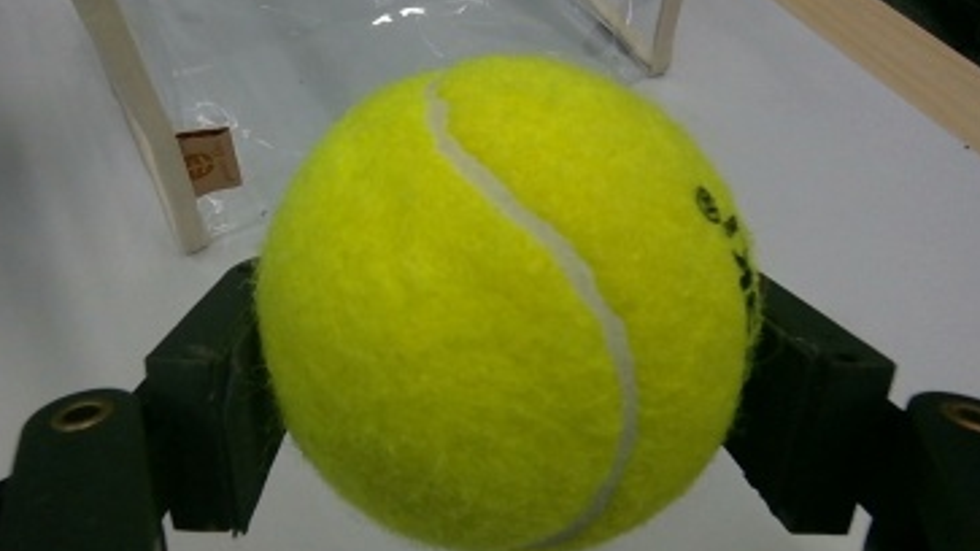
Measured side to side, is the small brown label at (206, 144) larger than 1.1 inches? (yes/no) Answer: No
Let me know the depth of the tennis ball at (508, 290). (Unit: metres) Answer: 0.055 metres
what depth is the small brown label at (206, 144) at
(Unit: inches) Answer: 7.8 inches
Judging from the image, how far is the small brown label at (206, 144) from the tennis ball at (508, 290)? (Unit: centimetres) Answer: 17.2 centimetres
